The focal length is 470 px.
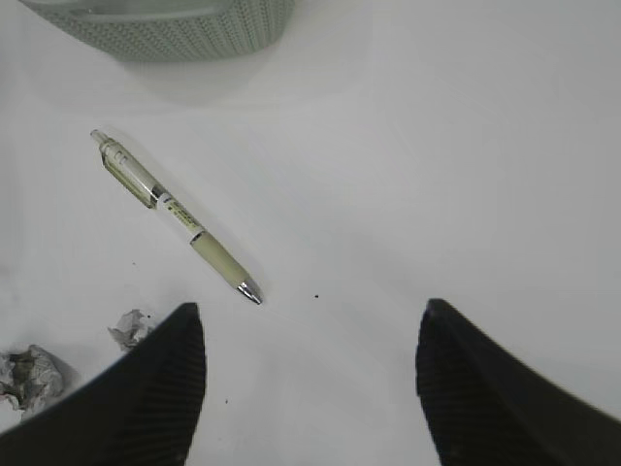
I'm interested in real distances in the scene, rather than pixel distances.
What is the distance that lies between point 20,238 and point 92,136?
0.076 meters

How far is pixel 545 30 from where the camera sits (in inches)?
11.79

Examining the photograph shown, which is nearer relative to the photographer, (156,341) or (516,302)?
(156,341)

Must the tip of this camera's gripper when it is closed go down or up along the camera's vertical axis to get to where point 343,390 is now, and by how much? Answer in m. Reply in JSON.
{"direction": "down", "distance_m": 0.077}

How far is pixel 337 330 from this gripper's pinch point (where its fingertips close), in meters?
0.168

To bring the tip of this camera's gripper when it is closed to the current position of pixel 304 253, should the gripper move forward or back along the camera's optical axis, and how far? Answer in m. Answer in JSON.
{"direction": "forward", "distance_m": 0.168}

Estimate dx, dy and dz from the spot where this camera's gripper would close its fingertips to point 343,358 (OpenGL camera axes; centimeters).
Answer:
(1.9, -5.9, -15.9)

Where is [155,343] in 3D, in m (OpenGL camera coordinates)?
(-0.031, -0.025, -0.095)

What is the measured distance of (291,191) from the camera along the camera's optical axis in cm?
29.4

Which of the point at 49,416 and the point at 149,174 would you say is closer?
the point at 49,416

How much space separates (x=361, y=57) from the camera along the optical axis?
11.91 inches

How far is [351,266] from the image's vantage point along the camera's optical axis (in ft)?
0.941

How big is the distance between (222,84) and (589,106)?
0.227 meters

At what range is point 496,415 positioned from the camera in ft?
0.249

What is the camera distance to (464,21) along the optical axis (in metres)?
0.302

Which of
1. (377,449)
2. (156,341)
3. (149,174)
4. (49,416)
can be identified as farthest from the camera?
(149,174)

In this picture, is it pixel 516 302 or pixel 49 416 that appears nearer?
pixel 49 416

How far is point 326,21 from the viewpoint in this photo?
30.6 cm

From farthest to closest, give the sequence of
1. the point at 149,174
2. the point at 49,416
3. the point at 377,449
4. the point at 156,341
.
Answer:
the point at 149,174, the point at 377,449, the point at 156,341, the point at 49,416

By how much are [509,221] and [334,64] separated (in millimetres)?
145

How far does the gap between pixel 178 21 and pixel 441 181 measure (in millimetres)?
172

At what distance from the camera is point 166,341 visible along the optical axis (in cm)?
9.6

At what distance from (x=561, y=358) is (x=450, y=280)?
0.247 feet

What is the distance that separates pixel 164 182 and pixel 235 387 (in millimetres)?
132

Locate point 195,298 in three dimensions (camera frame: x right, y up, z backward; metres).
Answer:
(-0.071, -0.050, -0.287)

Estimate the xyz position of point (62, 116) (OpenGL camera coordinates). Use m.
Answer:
(-0.159, 0.062, -0.305)

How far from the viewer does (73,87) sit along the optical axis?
0.307 m
